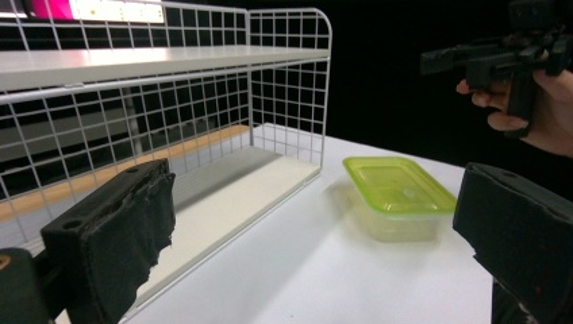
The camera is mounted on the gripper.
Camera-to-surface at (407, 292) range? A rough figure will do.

About 28 cm

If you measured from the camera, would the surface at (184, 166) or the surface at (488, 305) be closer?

The surface at (488, 305)

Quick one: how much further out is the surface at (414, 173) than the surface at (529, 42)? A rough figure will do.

About 12 cm

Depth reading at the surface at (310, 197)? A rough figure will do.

About 43 cm

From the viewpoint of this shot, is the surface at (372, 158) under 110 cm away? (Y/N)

Y

